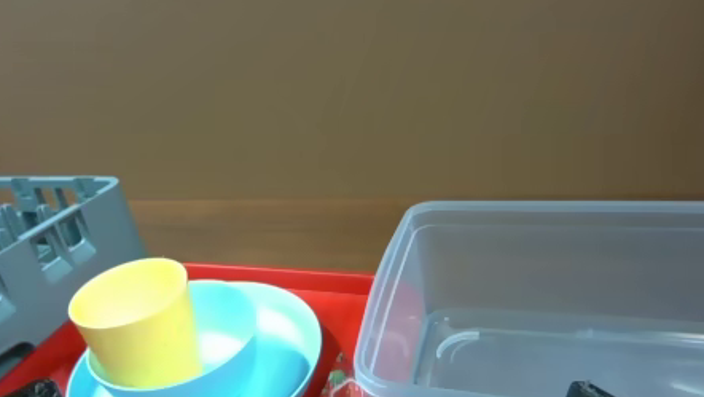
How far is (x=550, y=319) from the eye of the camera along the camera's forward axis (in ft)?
1.250

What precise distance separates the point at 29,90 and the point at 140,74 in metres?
0.189

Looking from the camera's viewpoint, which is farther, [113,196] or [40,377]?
[113,196]

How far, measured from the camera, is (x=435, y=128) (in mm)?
600

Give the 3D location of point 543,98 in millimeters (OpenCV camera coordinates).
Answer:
(199, -105, 560)

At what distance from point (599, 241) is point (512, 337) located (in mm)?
92

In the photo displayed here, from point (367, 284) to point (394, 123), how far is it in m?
0.230

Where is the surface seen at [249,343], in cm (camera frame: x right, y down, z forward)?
(-6.6, 9.3, 32.3)

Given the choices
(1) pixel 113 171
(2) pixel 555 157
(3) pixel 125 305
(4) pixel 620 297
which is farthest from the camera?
(1) pixel 113 171

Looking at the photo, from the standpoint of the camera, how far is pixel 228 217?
63.3 cm

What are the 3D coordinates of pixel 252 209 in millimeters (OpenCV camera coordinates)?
(-127, 14, 646)

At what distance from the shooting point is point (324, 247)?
0.536m

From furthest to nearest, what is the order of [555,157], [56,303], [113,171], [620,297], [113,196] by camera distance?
1. [113,171]
2. [555,157]
3. [113,196]
4. [56,303]
5. [620,297]

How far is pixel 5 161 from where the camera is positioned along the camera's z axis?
2.500 feet

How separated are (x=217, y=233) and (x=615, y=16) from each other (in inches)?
18.33

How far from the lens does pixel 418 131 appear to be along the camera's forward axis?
0.605m

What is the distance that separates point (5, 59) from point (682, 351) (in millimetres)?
822

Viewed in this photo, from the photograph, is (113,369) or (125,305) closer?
(113,369)

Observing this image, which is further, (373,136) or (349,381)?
(373,136)

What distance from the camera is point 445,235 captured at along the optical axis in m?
0.358

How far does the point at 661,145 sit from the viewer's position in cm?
55.3

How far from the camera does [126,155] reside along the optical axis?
70.6cm

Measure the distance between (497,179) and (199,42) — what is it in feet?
1.265
